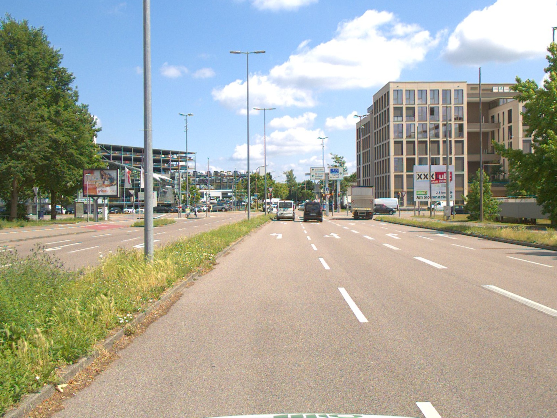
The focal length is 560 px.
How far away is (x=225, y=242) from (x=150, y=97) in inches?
342

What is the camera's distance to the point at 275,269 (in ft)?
44.6

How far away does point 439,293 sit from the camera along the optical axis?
9.83 meters

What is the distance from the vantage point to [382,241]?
24018mm

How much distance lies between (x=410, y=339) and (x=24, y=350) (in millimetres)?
4119

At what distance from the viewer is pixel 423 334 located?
686 cm

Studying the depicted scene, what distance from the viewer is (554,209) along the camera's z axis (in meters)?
31.1

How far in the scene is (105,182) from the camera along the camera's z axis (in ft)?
196

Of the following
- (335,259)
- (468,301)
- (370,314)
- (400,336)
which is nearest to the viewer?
(400,336)

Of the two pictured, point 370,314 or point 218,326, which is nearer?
point 218,326

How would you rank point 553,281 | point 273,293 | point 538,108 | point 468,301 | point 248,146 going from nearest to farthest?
1. point 468,301
2. point 273,293
3. point 553,281
4. point 538,108
5. point 248,146

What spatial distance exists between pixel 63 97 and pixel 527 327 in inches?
2331

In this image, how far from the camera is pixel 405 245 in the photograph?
21.8 meters

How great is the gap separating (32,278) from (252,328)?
8.86ft

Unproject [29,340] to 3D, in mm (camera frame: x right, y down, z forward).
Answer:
(-2465, 1240, 5617)

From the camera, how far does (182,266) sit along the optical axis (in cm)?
1126

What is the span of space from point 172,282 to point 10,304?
432cm

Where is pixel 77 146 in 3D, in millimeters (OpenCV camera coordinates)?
(-21422, -6328, 60386)

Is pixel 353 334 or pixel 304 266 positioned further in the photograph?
pixel 304 266

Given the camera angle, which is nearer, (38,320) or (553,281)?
(38,320)

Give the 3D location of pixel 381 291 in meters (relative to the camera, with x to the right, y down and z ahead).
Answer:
(1.85, 1.41, 10.08)

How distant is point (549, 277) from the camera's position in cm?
1209

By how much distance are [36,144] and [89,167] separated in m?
20.8
